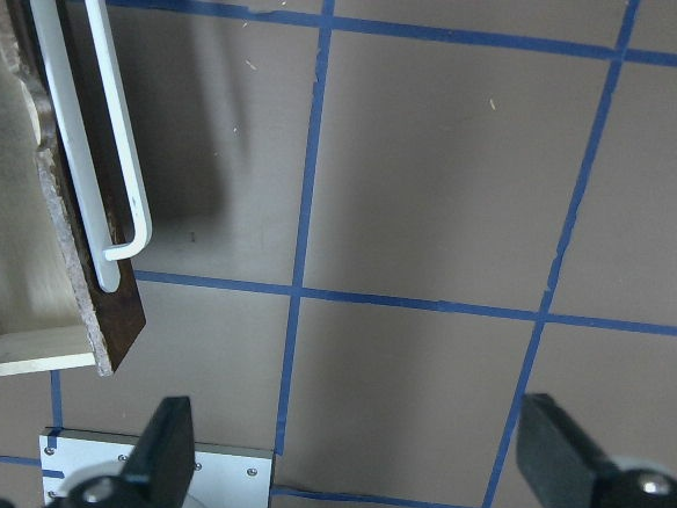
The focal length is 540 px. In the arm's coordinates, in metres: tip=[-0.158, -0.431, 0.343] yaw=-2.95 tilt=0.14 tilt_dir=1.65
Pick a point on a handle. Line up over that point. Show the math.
Handle: pixel (106, 254)
Going straight down, the gripper lands at: (341, 191)
Error right in the image: about -0.145 m
Error up in the image: about -0.005 m
Image right, in the arm's axes = (cos(yaw), sin(yaw)) = (cos(-2.95), sin(-2.95)) = (-0.982, -0.190)
Image up, in the arm's axes = (-sin(yaw), cos(yaw)) = (0.190, -0.982)
Move = error right * image right + error up * image up = -0.145 * (-0.982, -0.190) + (-0.005) * (0.190, -0.982) = (0.141, 0.032) m
Goal = tip + move = (-0.158, -0.431) + (0.141, 0.032) = (-0.017, -0.399) m
Distance to move = sqrt(0.141^2 + 0.032^2) = 0.145 m
Already lined up (within 0.02 m)? 0.145 >= 0.02, so no
